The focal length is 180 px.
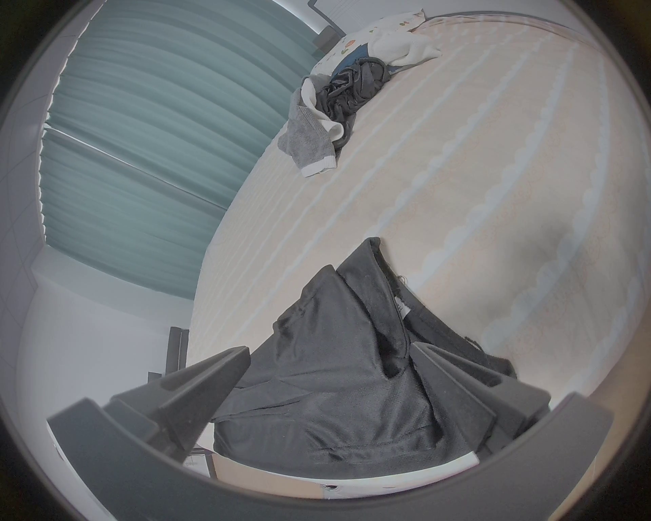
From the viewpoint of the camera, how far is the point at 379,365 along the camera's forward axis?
128 millimetres

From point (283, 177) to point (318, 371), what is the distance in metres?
0.503

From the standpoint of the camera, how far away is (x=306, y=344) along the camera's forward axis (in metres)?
0.198

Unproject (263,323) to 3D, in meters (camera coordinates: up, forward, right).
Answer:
(-0.115, 0.304, -0.113)

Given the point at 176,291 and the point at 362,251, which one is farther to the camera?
the point at 176,291

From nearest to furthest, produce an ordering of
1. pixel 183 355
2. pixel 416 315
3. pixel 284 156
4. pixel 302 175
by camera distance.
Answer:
pixel 416 315, pixel 302 175, pixel 284 156, pixel 183 355

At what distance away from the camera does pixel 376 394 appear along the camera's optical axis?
125 millimetres

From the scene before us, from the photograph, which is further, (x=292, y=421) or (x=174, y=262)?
(x=174, y=262)

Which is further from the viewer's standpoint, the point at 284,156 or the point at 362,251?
the point at 284,156

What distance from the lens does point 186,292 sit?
204.3cm

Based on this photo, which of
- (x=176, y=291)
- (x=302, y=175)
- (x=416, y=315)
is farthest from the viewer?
(x=176, y=291)

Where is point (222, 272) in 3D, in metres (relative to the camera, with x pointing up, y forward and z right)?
(-0.048, 0.654, -0.417)

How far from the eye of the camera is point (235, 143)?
118.6cm

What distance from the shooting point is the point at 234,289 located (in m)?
0.484

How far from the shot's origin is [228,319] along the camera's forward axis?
1.478ft

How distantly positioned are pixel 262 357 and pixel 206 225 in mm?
1792

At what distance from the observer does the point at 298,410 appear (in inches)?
6.85

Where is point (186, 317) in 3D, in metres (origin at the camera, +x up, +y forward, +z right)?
(-0.783, 1.973, -1.908)

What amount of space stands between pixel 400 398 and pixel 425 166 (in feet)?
0.765

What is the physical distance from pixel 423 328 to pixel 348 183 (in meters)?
0.227

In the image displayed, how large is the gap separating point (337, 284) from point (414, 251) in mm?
87

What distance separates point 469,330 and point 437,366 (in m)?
0.070

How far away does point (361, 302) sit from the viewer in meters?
0.169
